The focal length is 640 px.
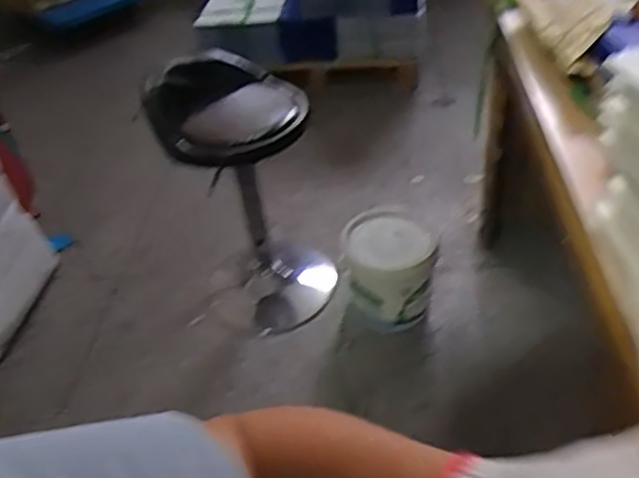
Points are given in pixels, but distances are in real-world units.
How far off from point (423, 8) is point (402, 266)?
1.405 metres

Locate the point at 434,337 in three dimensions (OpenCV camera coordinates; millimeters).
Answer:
(308, 266, 1717)

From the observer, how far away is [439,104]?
2559mm

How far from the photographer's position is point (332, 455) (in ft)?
1.114

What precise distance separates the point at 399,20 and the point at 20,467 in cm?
259.9

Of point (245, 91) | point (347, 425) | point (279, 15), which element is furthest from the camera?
point (279, 15)

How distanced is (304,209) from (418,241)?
69.7cm

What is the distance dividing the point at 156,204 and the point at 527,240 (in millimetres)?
1128

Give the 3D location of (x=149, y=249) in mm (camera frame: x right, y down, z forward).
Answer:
(-543, 35, 2043)

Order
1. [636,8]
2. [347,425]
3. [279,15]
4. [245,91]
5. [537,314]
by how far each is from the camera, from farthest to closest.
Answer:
[279,15] > [537,314] > [245,91] > [636,8] > [347,425]

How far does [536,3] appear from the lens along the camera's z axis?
103.6 cm

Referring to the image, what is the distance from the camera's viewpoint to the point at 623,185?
2.166ft

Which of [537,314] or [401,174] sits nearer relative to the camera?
[537,314]

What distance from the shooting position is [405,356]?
1.710m

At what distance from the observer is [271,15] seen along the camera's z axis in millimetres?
2625

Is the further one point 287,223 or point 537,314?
point 287,223

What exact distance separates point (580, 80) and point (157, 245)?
146.1 centimetres

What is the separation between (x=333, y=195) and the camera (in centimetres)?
224.3

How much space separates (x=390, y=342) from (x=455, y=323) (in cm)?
20.4

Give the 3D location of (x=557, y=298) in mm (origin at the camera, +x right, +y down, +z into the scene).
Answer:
(653, 163, 1756)

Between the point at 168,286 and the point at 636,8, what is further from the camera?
the point at 168,286

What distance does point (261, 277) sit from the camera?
5.799ft

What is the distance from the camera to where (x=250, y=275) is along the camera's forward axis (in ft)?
6.084
